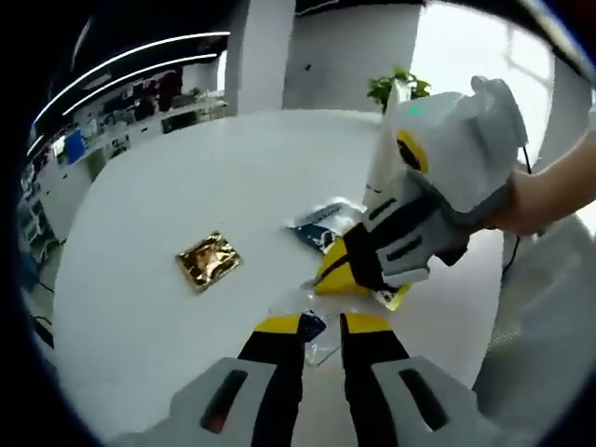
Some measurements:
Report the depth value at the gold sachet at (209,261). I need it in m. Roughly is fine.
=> Roughly 0.19 metres.
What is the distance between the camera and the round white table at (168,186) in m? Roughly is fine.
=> Roughly 0.29 metres.
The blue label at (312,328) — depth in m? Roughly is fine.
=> Roughly 0.15 metres.
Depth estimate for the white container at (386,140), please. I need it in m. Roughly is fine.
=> Roughly 0.21 metres.
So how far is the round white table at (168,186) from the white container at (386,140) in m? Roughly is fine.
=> Roughly 0.38 metres.
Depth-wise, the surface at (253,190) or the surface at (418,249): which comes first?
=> The surface at (418,249).
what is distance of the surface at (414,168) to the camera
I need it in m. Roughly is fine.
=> Roughly 0.10 metres.
